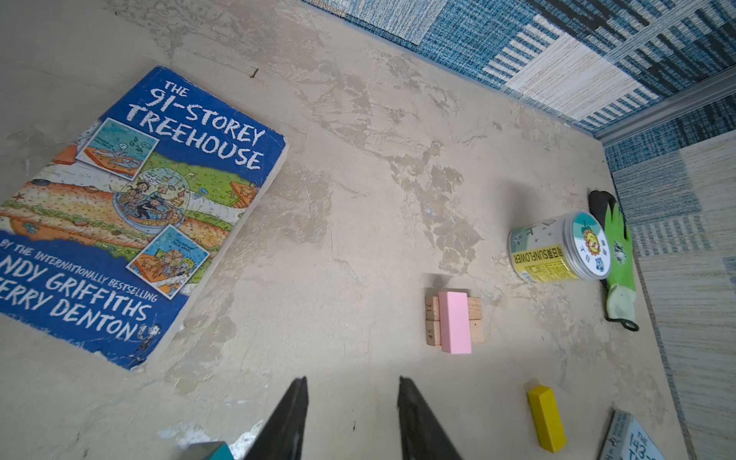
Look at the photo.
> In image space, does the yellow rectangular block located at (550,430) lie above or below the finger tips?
Below
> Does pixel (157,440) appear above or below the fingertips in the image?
Below
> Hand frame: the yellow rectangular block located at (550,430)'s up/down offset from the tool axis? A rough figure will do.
Down 27 cm
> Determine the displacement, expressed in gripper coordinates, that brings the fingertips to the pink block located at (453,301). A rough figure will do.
Right 11 cm, down 11 cm, forward 16 cm
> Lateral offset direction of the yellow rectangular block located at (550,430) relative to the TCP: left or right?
Right
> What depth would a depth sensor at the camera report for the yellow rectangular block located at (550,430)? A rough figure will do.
32 cm
